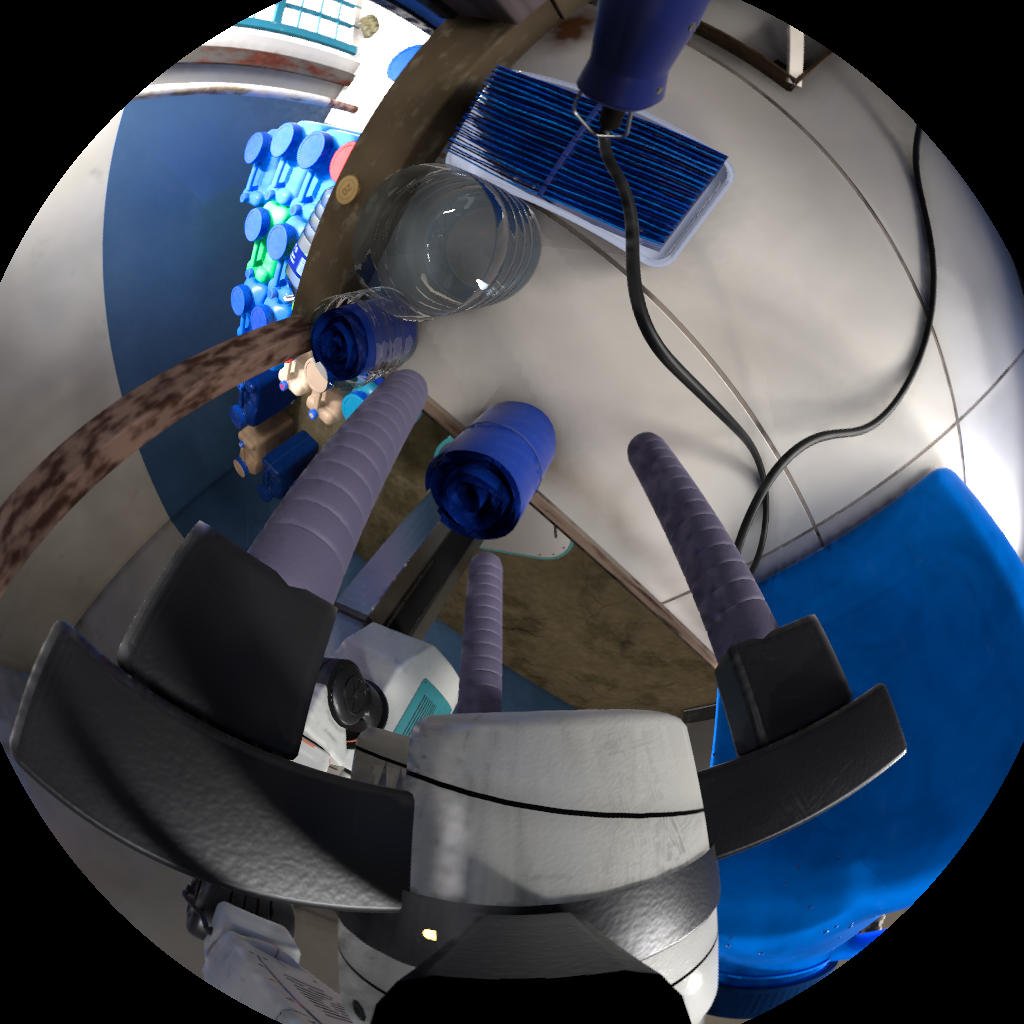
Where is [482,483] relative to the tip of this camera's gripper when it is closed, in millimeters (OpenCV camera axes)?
(-19, 0, 70)

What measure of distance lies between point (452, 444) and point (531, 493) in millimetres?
64

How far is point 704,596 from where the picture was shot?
2.79 inches

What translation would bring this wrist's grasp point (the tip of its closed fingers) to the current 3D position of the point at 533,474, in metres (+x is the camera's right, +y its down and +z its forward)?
(0.014, -0.008, 0.091)

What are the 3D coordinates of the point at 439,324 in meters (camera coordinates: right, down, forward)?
(-0.059, -0.154, 0.244)

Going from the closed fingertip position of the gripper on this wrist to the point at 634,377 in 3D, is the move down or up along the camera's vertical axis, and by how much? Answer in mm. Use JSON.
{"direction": "up", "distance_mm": 79}

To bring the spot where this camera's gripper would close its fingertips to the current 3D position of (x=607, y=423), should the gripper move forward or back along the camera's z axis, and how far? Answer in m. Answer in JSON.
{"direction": "forward", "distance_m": 0.109}

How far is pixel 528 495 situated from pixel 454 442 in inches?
2.40

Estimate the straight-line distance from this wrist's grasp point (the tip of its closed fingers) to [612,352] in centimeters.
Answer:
13.9

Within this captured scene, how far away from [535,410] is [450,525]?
111 millimetres

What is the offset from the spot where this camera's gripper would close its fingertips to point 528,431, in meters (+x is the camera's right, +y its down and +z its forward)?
(0.011, -0.040, 0.097)

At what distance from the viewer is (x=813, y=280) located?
119mm

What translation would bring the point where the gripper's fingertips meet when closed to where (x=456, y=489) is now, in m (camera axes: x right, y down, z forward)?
(-0.038, 0.003, 0.083)

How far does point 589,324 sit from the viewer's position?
20.7 centimetres

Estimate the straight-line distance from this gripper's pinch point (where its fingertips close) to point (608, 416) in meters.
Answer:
0.14

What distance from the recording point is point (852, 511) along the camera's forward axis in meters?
0.19

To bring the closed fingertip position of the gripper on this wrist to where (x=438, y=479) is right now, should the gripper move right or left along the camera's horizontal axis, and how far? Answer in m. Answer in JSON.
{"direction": "left", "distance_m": 0.051}

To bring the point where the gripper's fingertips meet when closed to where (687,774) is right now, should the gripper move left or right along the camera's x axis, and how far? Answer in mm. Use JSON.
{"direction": "right", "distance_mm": 25}

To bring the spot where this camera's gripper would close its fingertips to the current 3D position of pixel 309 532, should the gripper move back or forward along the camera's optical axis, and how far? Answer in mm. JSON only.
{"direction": "back", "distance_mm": 95}

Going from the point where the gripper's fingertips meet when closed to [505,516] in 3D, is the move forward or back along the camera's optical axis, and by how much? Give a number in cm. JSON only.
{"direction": "forward", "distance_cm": 9.8}
